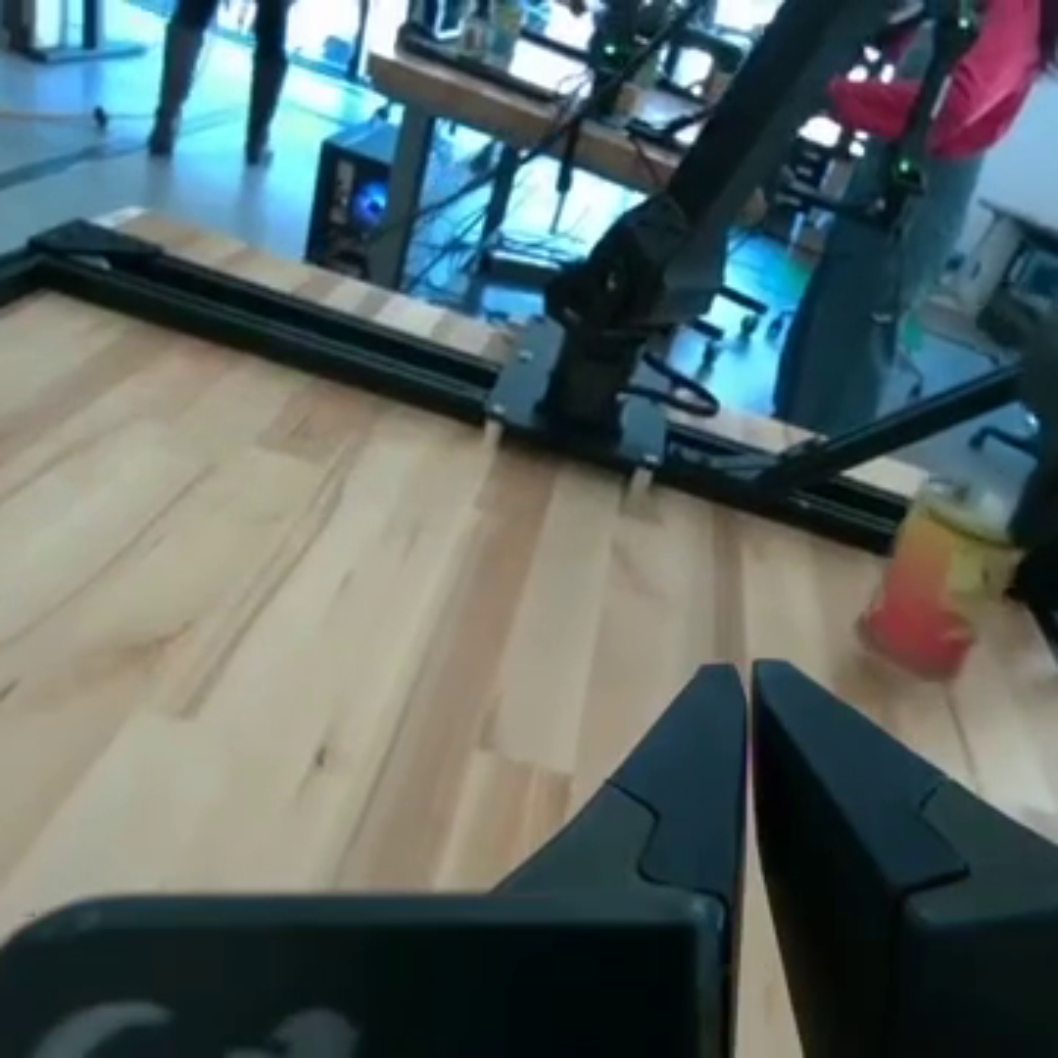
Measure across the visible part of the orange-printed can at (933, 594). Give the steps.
True size: about 11.1 cm
Edges: (895, 663), (986, 499)
Size in the image = sqrt((986 - 895)^2 + (663 - 499)^2) = 188 px
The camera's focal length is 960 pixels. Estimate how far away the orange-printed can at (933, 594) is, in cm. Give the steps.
Depth = focal length * true size / size in the image = 960 * 11.1 / 188 = 56.7 cm
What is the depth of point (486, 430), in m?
0.66
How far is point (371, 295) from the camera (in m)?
0.78
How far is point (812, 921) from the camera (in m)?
0.08
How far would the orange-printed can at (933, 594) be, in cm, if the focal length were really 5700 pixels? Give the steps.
Depth = focal length * true size / size in the image = 5700 * 11.1 / 188 = 336.5 cm
